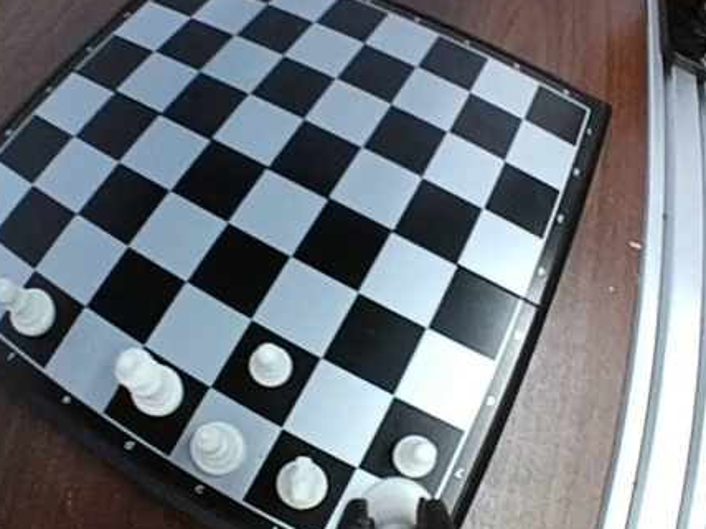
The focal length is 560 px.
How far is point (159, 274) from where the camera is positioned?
0.221m

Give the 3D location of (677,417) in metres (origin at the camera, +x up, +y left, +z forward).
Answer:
(-0.076, -0.155, 0.230)

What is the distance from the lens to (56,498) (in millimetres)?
194

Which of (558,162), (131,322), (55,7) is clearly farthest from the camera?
(55,7)

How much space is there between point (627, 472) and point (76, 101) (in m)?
0.320

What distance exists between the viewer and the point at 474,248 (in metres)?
0.240

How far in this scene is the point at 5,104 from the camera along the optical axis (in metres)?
0.267

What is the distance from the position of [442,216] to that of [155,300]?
0.422 ft

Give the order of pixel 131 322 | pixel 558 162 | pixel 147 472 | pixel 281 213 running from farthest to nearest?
pixel 558 162, pixel 281 213, pixel 131 322, pixel 147 472

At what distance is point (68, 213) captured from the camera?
0.746ft

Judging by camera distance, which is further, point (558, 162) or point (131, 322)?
point (558, 162)

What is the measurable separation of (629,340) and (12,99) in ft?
1.168

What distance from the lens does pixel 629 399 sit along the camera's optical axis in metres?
0.234

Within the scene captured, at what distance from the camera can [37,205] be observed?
22.7 cm

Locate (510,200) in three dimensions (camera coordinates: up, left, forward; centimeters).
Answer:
(3.0, -7.4, 25.2)

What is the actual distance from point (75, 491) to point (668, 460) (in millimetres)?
262

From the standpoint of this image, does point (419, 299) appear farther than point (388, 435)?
Yes

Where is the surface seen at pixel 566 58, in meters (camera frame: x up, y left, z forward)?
(0.132, -0.137, 0.322)

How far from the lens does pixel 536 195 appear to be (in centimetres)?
25.5

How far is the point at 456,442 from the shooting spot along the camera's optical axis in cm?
20.5

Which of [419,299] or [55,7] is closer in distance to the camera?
[419,299]

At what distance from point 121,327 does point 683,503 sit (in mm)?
262

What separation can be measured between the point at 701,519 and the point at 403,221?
0.668 feet
